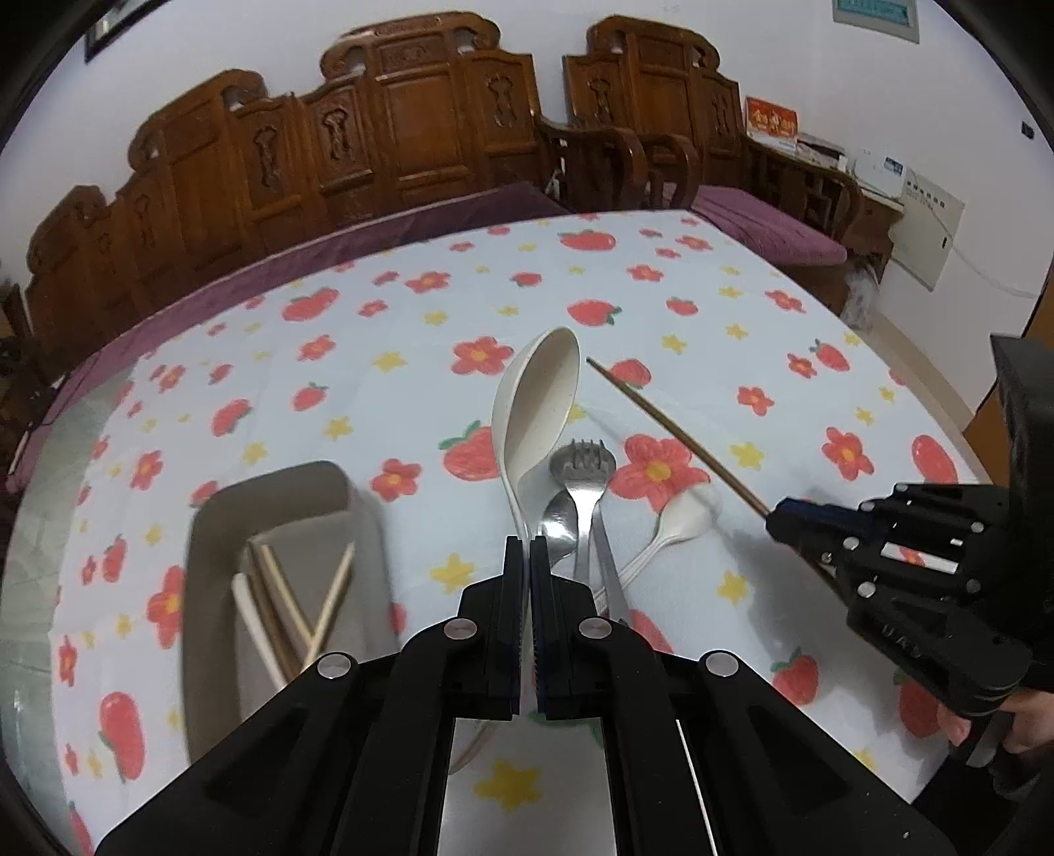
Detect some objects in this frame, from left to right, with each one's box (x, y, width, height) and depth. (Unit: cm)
- purple seat cushion: [6, 182, 562, 311]; 93.0 cm
- wooden chopstick: [247, 549, 53, 134]; 18.7 cm
- wooden chopstick: [249, 540, 65, 109]; 23.0 cm
- wooden chopstick: [302, 543, 52, 128]; 21.4 cm
- metal spoon: [538, 490, 39, 77]; 23.5 cm
- metal fork: [561, 441, 52, 144]; 24.5 cm
- purple seat cushion: [691, 185, 156, 82]; 76.5 cm

